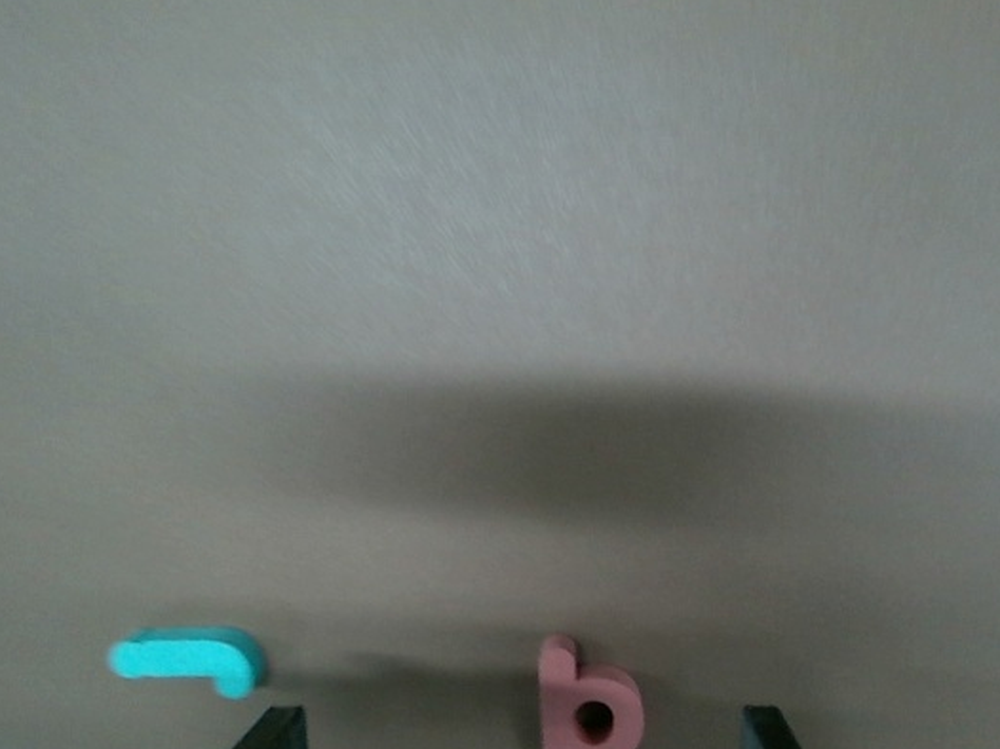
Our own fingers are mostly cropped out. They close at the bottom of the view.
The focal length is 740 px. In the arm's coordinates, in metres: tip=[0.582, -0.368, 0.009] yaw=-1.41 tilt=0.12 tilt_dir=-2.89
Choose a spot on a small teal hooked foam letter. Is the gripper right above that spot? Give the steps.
Small teal hooked foam letter: pixel (221, 654)
Going straight down, the gripper lands at: (530, 673)
Error right in the image ≈ -0.073 m
Error up in the image ≈ 0.010 m
Image right, in the arm's axes = (cos(yaw), sin(yaw)) = (cos(-1.41), sin(-1.41)) = (0.160, -0.987)
Image up, in the arm's axes = (-sin(yaw), cos(yaw)) = (0.987, 0.160)
Move = error right · image right + error up · image up = -0.073 · (0.160, -0.987) + 0.010 · (0.987, 0.160) = (-0.002, 0.074) m
Goal = tip + move = (0.582, -0.368) + (-0.002, 0.074) = (0.580, -0.294) m
Length of the move = √((-0.002)² + 0.074²) = 0.074 m
Lined up (within 0.02 m)? 0.074 ≥ 0.02, so no
